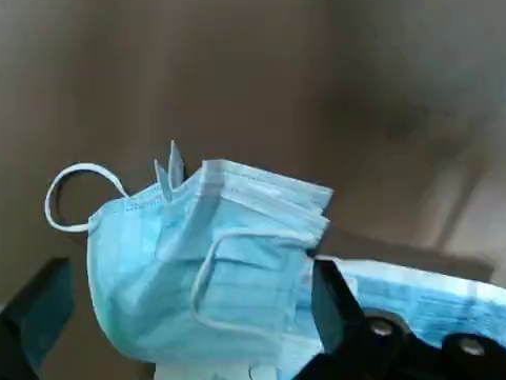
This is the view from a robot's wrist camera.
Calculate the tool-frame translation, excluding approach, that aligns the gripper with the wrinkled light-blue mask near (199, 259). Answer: left by 0.1 inches, down by 0.9 inches
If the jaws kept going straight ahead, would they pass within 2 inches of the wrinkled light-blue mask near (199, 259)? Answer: yes
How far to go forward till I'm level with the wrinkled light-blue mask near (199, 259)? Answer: 2.2 inches
